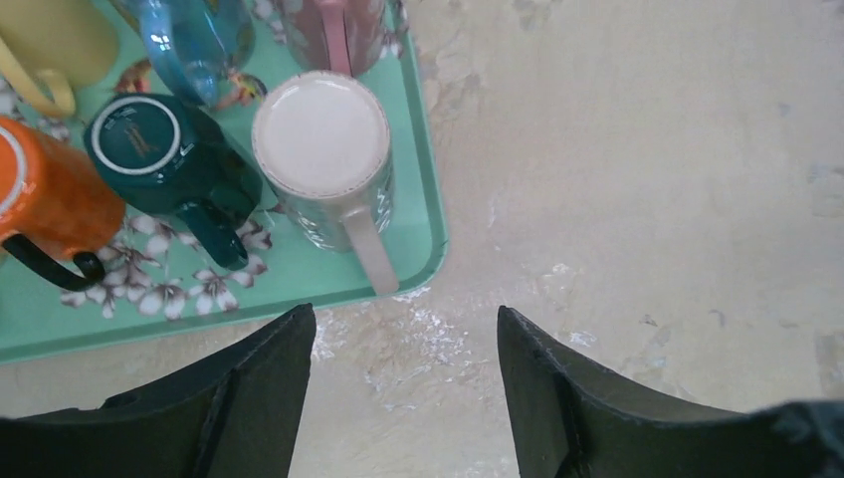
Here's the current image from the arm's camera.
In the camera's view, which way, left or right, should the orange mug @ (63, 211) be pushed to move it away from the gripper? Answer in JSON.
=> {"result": "left"}
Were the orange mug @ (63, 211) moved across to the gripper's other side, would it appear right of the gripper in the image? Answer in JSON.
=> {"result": "yes"}
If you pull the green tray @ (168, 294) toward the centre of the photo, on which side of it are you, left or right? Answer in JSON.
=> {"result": "right"}
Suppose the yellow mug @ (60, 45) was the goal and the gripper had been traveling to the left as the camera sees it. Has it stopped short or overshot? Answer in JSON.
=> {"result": "stopped short"}
